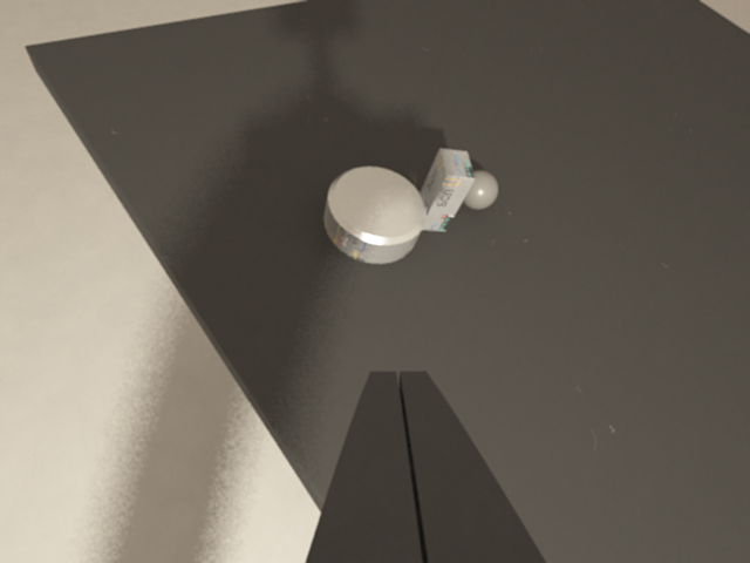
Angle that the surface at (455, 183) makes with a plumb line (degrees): 1 degree
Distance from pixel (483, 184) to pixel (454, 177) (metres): 0.068 m
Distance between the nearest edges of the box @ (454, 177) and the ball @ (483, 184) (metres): 0.018 m
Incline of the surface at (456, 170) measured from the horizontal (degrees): 1 degree
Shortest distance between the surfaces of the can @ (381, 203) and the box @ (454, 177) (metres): 0.004 m
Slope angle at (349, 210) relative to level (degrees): 0 degrees
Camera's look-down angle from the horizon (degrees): 56 degrees
